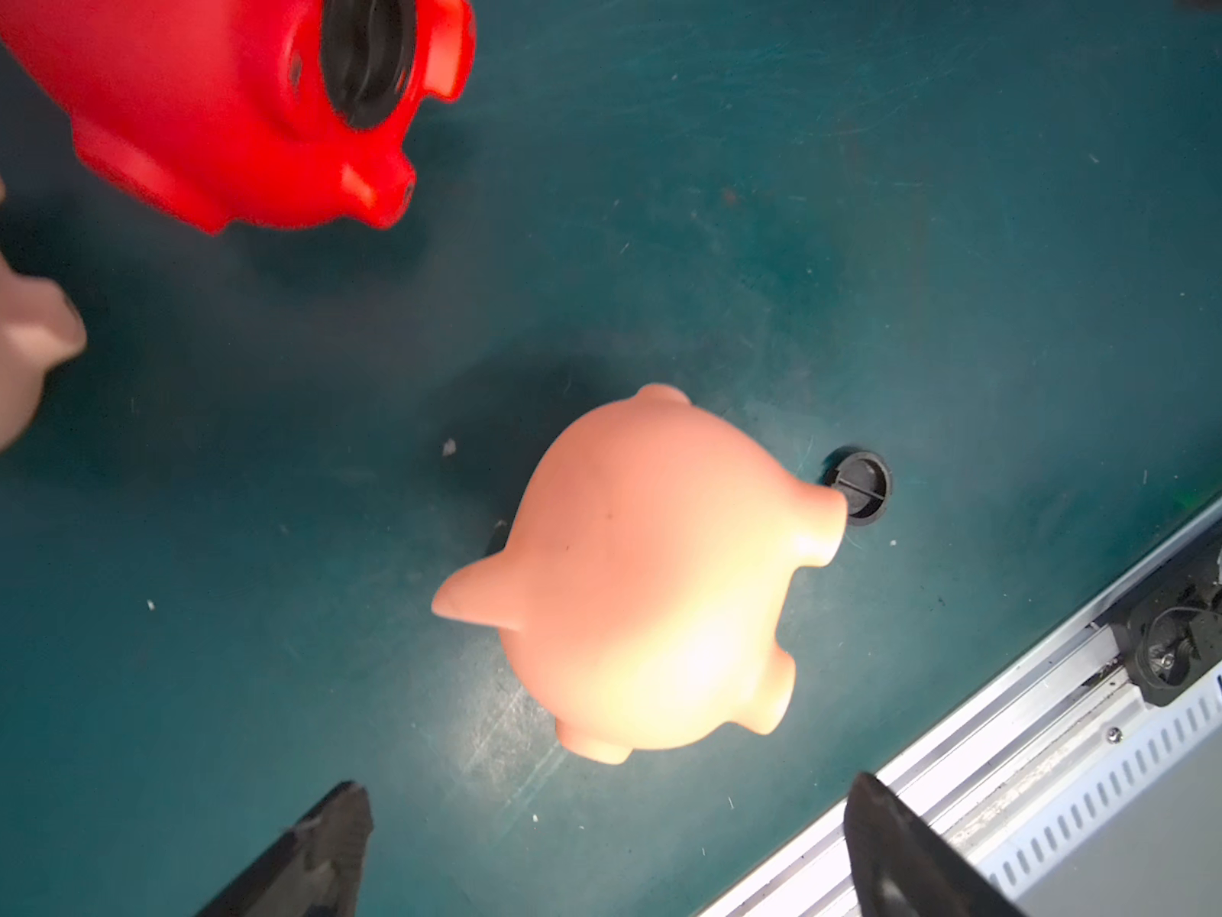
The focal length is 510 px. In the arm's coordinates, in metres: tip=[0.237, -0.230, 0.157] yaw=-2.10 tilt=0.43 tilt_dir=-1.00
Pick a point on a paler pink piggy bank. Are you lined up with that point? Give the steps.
Paler pink piggy bank: pixel (634, 587)
Going straight down, the gripper lands at: (567, 646)
Offset right in the picture ≈ 0.019 m
Offset up in the picture ≈ 0.016 m
Picture right, in the arm's axes = (cos(yaw), sin(yaw)) = (cos(-2.10), sin(-2.10)) = (-0.505, -0.863)
Picture up, in the arm's axes = (-sin(yaw), cos(yaw)) = (0.863, -0.505)
Move = offset right × picture right + offset up × picture up = 0.019 × (-0.505, -0.863) + 0.016 × (0.863, -0.505) = (0.004, -0.024) m
Target = tip + move = (0.237, -0.230) + (0.004, -0.024) = (0.241, -0.254) m
Length of the move = √(0.004² + (-0.024)²) = 0.024 m
Lined up (within 0.02 m)? 0.024 ≥ 0.02, so no
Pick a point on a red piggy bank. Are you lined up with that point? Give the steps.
Red piggy bank: pixel (241, 109)
Going straight down, the gripper lands at: (567, 646)
Offset right in the picture ≈ -0.078 m
Offset up in the picture ≈ 0.132 m
Picture right, in the arm's axes = (cos(yaw), sin(yaw)) = (cos(-2.10), sin(-2.10)) = (-0.505, -0.863)
Picture up, in the arm's axes = (-sin(yaw), cos(yaw)) = (0.863, -0.505)
Move = offset right × picture right + offset up × picture up = -0.078 × (-0.505, -0.863) + 0.132 × (0.863, -0.505) = (0.153, 0.001) m
Target = tip + move = (0.237, -0.230) + (0.153, 0.001) = (0.390, -0.229) m
Length of the move = √(0.153² + 0.001²) = 0.153 m
Lined up (within 0.02 m)? 0.153 ≥ 0.02, so no
